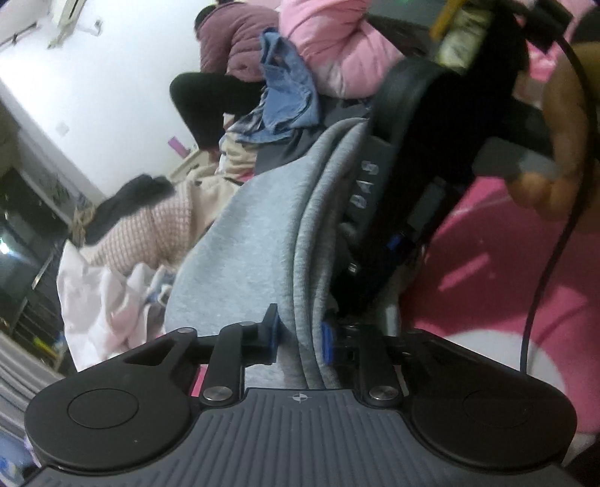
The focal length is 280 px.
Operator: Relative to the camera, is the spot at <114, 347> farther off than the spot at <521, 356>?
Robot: Yes
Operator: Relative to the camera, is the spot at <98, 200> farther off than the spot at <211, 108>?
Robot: Yes
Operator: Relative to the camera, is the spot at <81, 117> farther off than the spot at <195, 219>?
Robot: Yes
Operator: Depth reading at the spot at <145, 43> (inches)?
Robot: 47.4
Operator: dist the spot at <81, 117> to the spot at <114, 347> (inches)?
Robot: 73.8
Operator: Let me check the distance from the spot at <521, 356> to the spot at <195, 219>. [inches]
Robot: 21.4
